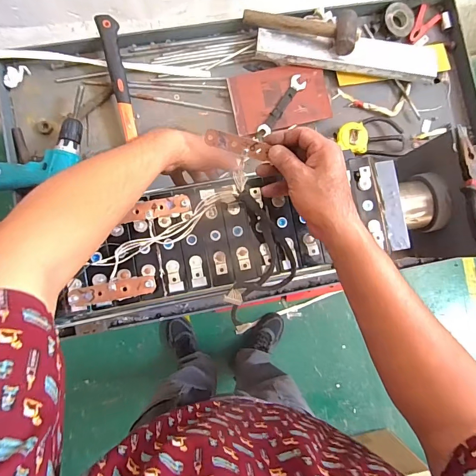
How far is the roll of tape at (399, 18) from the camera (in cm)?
81.5
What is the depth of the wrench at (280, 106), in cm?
77.7
